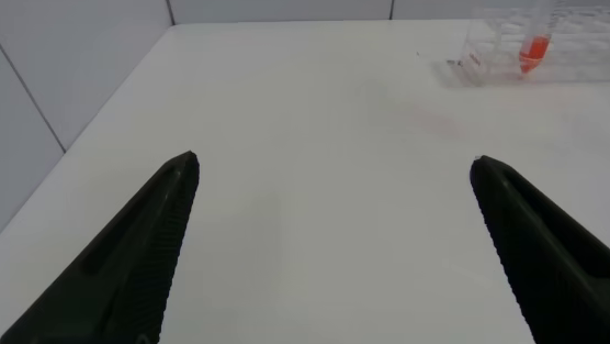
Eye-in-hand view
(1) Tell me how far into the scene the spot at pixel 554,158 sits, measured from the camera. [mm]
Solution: 344 millimeters
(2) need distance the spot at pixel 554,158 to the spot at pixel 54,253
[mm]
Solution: 454 millimeters
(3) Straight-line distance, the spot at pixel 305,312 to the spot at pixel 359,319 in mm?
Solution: 36 millimeters
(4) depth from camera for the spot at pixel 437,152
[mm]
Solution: 356 millimeters
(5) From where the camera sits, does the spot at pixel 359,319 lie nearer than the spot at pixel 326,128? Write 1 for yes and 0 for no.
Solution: 1
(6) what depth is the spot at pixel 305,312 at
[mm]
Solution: 239 millimeters
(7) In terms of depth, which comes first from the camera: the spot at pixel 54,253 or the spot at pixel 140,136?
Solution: the spot at pixel 54,253
